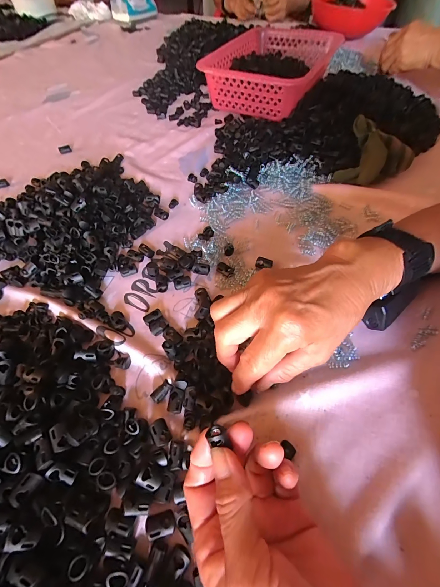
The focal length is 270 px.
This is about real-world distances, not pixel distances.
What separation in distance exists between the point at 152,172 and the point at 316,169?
263 millimetres

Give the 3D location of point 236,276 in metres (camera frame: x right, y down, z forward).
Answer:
(0.020, -0.020, 0.314)

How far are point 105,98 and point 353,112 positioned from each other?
20.49 inches

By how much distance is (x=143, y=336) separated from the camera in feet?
0.909

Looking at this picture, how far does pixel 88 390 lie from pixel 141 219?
8.65 inches

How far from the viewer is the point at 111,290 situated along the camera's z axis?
310mm

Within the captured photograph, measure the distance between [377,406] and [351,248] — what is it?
0.141 meters

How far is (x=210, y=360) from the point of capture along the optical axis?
254 millimetres

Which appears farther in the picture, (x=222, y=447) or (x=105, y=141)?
(x=105, y=141)

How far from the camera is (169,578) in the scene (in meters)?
0.170

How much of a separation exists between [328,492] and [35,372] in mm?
255

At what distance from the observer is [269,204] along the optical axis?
38.6 cm

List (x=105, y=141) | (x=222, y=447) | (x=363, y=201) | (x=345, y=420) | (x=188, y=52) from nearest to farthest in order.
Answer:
(x=222, y=447) → (x=345, y=420) → (x=363, y=201) → (x=105, y=141) → (x=188, y=52)

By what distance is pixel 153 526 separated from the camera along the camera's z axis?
18.5cm

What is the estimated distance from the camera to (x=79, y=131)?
1.655 feet

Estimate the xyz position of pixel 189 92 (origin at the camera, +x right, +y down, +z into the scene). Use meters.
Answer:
(-0.068, -0.453, 0.601)

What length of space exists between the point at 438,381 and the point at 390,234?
5.67 inches

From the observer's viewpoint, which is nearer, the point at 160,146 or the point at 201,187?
the point at 201,187

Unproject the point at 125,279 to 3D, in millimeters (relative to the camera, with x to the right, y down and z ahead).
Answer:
(-112, -17, 319)

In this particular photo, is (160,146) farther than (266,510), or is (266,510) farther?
(160,146)

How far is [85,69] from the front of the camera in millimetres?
690

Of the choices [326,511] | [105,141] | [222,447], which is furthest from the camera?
[105,141]

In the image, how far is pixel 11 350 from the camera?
248mm
